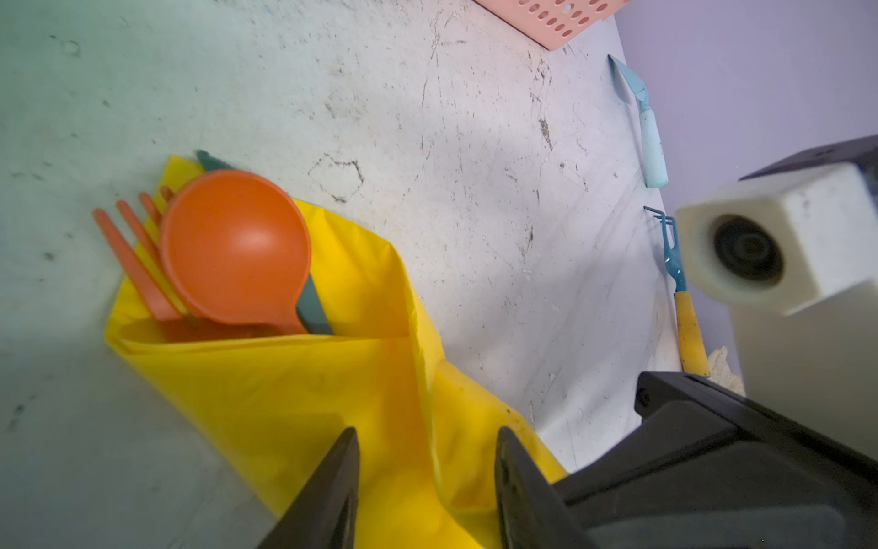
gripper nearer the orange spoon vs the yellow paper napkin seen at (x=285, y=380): The yellow paper napkin
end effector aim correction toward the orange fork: Left 8.0 centimeters, up 4.4 centimeters
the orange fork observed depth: 8.8 centimeters
